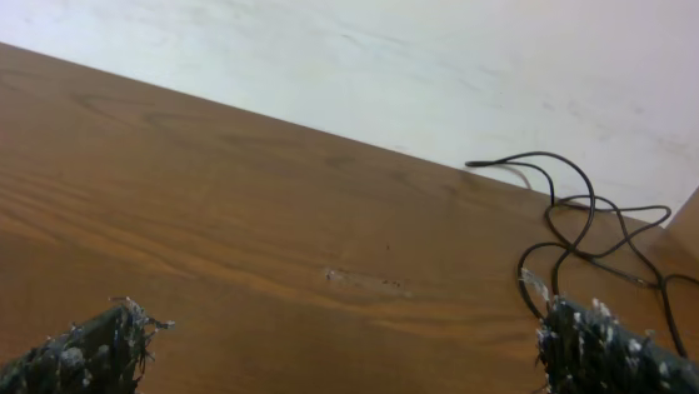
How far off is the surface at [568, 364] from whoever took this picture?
8.3cm.
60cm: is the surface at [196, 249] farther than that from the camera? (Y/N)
N.
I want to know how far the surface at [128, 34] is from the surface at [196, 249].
38.7cm.
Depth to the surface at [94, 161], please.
39.4cm.
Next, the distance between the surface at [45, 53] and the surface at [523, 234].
71.3cm.
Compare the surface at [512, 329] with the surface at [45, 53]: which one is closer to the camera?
The surface at [512, 329].
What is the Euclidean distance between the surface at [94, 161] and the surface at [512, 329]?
43.1cm.
